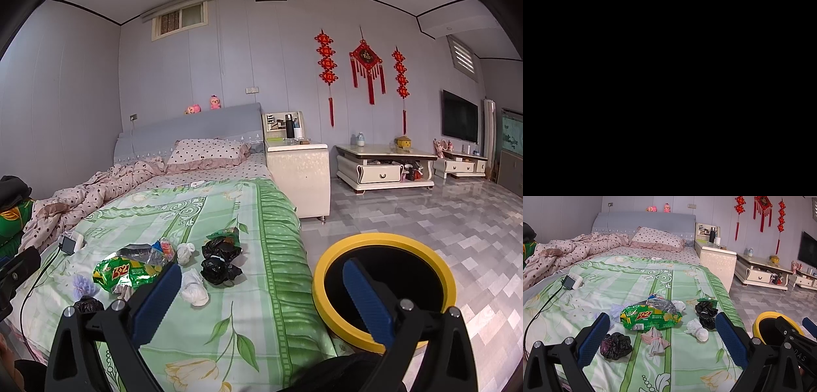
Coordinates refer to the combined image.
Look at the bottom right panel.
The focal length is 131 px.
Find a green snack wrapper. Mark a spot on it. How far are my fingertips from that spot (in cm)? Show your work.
Where the fingertips would meet: at (662, 310), depth ≈ 13.1 cm
Green snack wrapper: at (651, 317), depth ≈ 36.3 cm
Ahead = object depth - fingertip depth = 36.3 - 13.1 = 23.2 cm
Right of the fingertips ≈ -3.4 cm
Down from the fingertips ≈ 8.6 cm
Distance = sqrt(ahead^2 + right^2 + down^2) = sqrt(23.2^2 + (-3.4)^2 + 8.6^2) = 25.0 cm
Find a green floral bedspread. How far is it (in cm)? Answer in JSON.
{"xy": [641, 376], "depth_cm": 21.3}
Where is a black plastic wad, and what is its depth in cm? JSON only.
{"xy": [616, 346], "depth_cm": 24.3}
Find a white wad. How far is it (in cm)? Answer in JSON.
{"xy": [697, 330], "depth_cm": 33.1}
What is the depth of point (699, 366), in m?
0.238
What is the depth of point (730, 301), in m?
0.557
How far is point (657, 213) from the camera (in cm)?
221.9
